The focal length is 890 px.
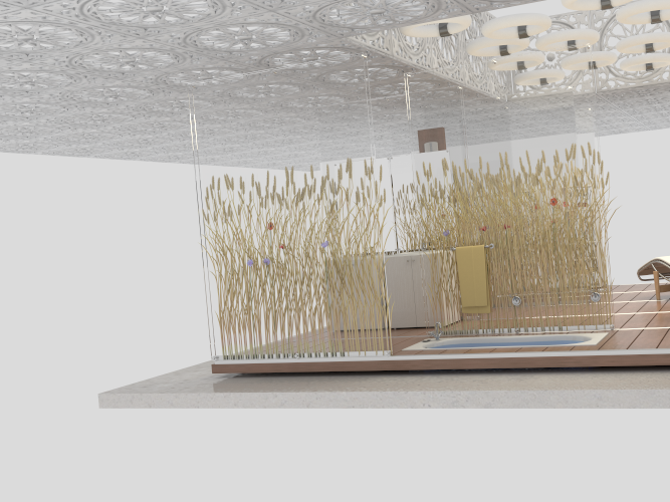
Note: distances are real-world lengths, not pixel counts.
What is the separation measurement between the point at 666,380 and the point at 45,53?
18.3 feet

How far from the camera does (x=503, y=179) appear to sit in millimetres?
8369

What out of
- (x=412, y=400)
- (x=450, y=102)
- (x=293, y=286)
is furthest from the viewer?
(x=450, y=102)

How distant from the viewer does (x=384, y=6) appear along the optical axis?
6.81m

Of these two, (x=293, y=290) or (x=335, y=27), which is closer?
(x=335, y=27)

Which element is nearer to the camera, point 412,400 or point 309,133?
point 412,400

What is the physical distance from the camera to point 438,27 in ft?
29.3

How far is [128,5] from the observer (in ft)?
20.4

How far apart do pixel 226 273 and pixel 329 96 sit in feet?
6.24

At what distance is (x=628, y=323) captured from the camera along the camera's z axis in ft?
27.5

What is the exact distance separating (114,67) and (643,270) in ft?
21.3

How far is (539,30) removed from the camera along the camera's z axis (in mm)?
9162

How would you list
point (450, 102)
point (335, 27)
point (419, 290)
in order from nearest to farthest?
1. point (335, 27)
2. point (450, 102)
3. point (419, 290)

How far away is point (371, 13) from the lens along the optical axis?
22.9 ft

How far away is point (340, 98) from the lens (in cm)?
769

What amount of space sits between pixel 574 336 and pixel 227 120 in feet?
12.1

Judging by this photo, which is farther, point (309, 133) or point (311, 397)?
point (309, 133)

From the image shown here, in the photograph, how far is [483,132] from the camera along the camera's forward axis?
27.6ft

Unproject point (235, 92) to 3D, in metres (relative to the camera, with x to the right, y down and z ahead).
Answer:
(-0.90, -1.44, 8.13)

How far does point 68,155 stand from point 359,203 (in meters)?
8.69

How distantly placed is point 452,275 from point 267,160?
7.00 feet

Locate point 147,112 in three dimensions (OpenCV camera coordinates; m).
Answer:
(-2.33, -1.71, 11.10)

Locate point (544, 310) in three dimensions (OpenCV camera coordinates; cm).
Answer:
(196, 56, 827)
